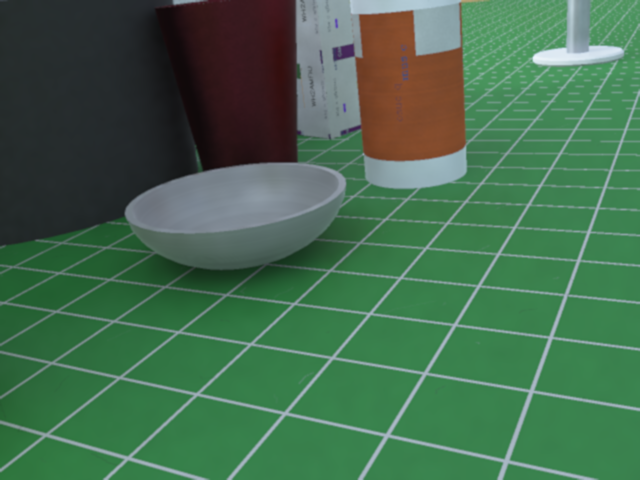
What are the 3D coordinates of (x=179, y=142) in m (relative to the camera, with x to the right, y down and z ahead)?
(-0.083, -0.058, 0.406)

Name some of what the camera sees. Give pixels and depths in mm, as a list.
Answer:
- bowl [238,207]: 336 mm

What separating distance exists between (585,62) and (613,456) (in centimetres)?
58.5

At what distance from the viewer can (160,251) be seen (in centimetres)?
27.2

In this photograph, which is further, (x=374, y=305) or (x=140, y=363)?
(x=374, y=305)

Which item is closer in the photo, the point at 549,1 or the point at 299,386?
the point at 299,386

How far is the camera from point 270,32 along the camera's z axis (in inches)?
13.87

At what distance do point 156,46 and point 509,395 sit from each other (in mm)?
281

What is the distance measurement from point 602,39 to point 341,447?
2.620ft

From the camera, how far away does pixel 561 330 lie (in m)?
0.214

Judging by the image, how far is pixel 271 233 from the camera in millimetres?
259

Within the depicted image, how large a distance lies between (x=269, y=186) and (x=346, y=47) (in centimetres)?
18.7

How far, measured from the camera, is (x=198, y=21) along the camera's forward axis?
0.342 metres

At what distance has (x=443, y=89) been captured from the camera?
0.349 m

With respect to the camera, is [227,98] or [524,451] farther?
[227,98]

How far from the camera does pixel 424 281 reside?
0.257 m

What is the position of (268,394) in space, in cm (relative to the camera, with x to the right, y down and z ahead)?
(-1.5, 4.5, 19.8)

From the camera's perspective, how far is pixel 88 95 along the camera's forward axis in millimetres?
345
